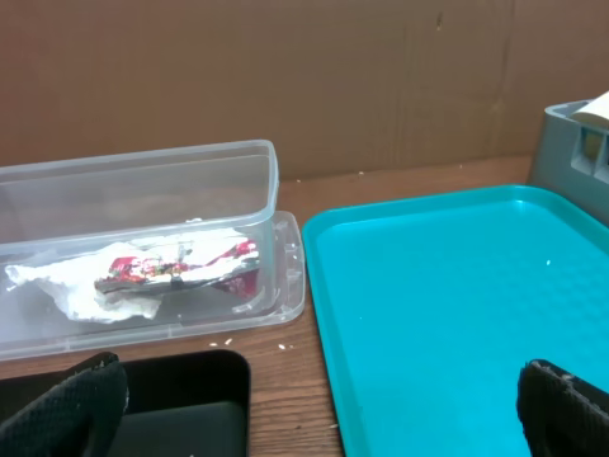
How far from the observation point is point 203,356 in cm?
27.1

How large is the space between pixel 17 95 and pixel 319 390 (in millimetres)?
550

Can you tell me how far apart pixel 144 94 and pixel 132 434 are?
435 mm

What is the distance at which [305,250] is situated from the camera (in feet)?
1.416

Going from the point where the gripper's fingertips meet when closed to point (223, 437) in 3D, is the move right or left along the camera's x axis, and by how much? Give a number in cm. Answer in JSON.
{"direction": "left", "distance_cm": 5.5}

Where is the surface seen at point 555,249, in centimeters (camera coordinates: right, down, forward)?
(25.0, 2.1, 39.7)

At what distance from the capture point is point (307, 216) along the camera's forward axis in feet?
1.686

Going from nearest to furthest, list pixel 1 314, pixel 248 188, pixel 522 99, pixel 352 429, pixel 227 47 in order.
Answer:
pixel 352 429
pixel 1 314
pixel 248 188
pixel 227 47
pixel 522 99

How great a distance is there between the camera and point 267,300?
0.371m

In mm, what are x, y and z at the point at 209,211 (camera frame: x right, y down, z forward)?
(-109, -20, 486)

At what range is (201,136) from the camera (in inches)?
23.21

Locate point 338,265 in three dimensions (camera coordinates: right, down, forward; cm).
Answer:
(3.4, 3.7, 41.2)

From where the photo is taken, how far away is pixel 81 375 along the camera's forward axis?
82 mm

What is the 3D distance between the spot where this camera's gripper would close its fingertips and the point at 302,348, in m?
0.239

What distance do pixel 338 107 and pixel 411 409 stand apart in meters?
0.425

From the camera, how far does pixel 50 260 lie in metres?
0.320

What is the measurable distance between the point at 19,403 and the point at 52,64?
0.590 meters

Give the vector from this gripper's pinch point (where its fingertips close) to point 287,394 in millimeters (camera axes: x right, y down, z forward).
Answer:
(-16, 83, 195)

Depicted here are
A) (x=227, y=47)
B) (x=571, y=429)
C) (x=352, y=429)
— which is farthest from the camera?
(x=227, y=47)

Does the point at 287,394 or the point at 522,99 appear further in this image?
the point at 522,99

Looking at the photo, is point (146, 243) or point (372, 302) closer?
point (146, 243)

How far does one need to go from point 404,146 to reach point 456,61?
0.134 metres

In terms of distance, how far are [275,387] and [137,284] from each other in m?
0.142

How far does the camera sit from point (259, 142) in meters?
0.449

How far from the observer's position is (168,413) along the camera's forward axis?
283mm

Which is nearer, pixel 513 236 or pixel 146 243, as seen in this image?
pixel 146 243

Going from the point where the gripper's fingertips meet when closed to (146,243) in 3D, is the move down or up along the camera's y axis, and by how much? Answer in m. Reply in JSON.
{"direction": "up", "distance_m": 0.023}
